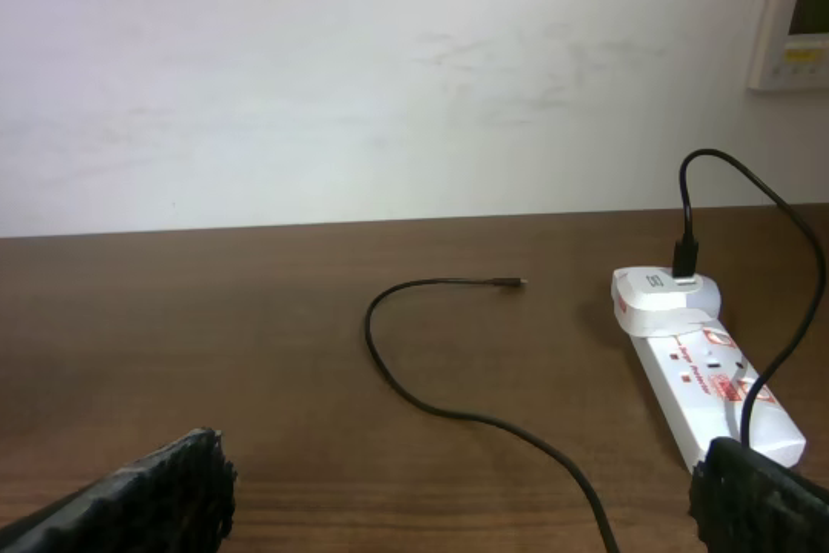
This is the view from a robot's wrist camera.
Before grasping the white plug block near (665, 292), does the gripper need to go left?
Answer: No
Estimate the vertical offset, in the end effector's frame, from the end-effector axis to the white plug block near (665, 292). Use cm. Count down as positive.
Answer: 8.5
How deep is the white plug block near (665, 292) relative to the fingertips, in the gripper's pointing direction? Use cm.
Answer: 24.3
